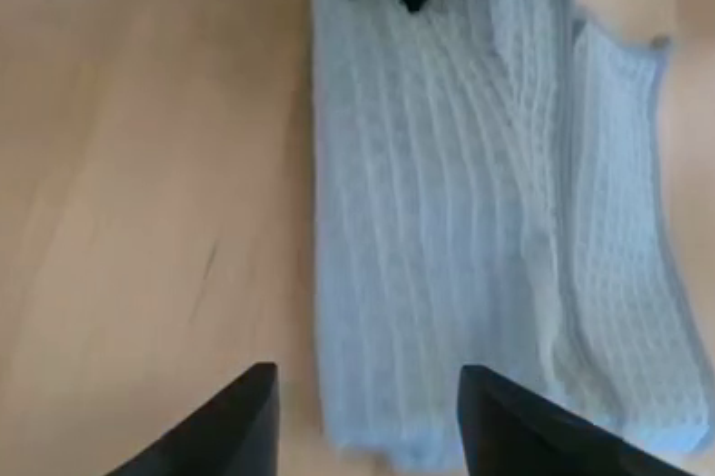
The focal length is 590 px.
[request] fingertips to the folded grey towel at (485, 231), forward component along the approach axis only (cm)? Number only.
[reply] 7.9
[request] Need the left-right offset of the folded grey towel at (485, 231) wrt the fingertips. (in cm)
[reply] 4.6 to the right
